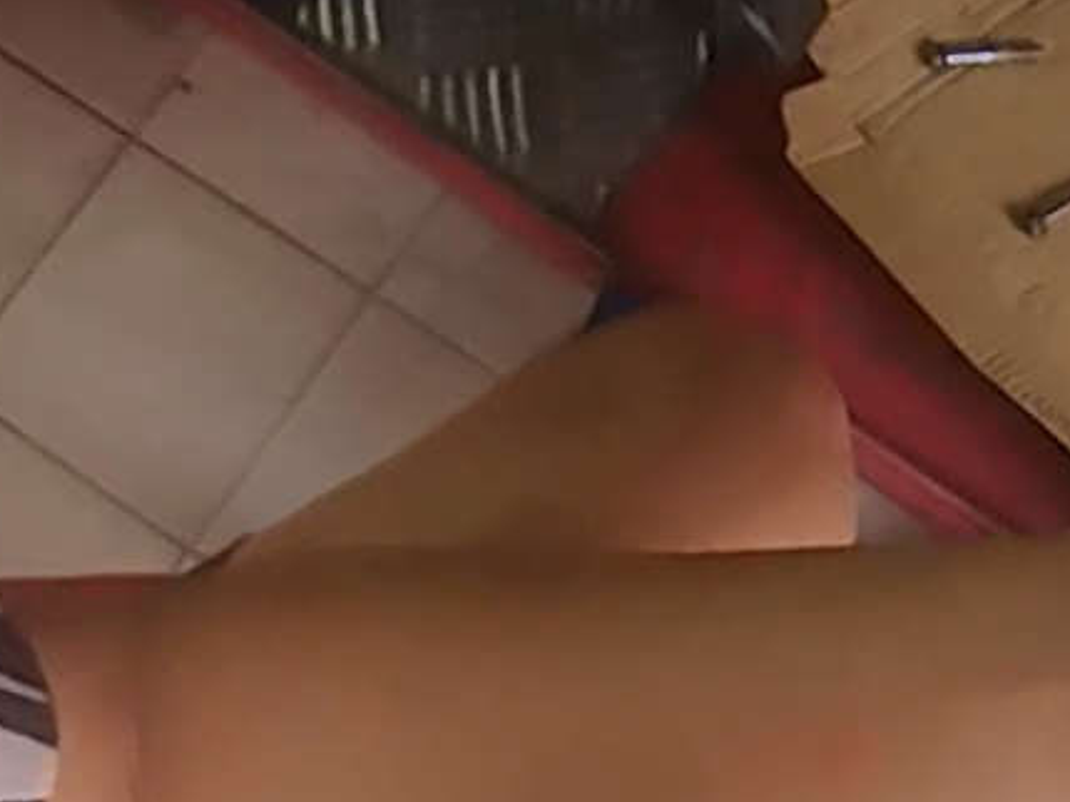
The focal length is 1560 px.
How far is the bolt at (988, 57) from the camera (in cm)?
54.2
